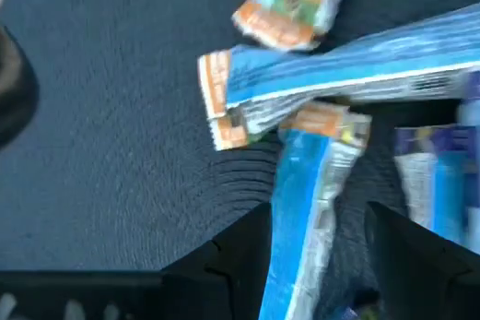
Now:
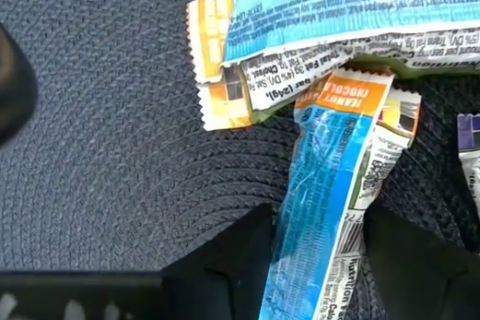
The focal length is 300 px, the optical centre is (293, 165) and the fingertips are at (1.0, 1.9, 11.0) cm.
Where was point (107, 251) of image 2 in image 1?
[146, 236]
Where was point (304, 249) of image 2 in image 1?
[288, 227]
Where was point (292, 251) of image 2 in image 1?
[280, 228]
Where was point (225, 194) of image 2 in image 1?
[232, 190]
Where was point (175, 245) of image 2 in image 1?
[197, 229]
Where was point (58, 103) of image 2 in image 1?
[102, 127]
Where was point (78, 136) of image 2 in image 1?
[119, 150]
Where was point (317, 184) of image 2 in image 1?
[294, 184]
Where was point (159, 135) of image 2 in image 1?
[181, 149]
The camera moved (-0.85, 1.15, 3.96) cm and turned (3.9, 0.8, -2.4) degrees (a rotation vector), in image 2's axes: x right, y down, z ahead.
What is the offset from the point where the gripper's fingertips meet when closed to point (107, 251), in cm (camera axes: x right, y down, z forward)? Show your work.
Match in image 1: (146, 236)
Lens distortion: small
With the camera's turn undone = (146, 236) rotated by (-3.9, -0.8, 2.4) degrees = (135, 252)
Parallax in x = 135 − 107 = 28 px
Pixels from centre = 135 − 293 = -158 px
Depth = (focal length × move right − pixels from centre × move ahead) ÷ parallax = (300 × (-0.85) − (-158) × 3.96) ÷ 28 = (-255 − (-625.68)) ÷ 28 = 370.68 ÷ 28 = 13.2 cm
Right of the camera = (x − centre x) × depth ÷ focal length = (107 − 293) × 13.2 ÷ 300 = -8.2 cm
Down from the camera = (y − centre y) × depth ÷ focal length = (251 − 165) × 13.2 ÷ 300 = 3.8 cm
From the fingertips = (right, down, depth) − fingertips = (-8.2, 3.8, 13.2) − (1.0, 1.9, 11.0) = (-9.2, 1.9, 2.2) cm
If I closed now, would that point be between the fingertips? no
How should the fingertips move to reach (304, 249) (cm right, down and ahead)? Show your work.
Match in image 1: (288, 227)
Lens distortion: small
With the camera's turn undone = (288, 227) rotated by (-3.9, -0.8, 2.4) degrees = (281, 248)
Parallax in x = 281 − 304 = -23 px
Pixels from centre = 281 − 293 = -12 px
Depth = (focal length × move right − pixels from centre × move ahead) ÷ parallax = (300 × (-0.85) − (-12) × 3.96) ÷ (-23) = (-255 − (-47.52)) ÷ (-23) = -207.48 ÷ (-23) = 9.0 cm
Right of the camera = (x − centre x) × depth ÷ focal length = (304 − 293) × 9.0 ÷ 300 = 0.3 cm
Down from the camera = (y − centre y) × depth ÷ focal length = (249 − 165) × 9.0 ÷ 300 = 2.5 cm
From the fingertips = (right, down, depth) − fingertips = (0.3, 2.5, 9.0) − (1.0, 1.9, 11.0) = (-0.7, 0.6, -2.0) cm
If I closed now, would that point be between the fingertips? yes
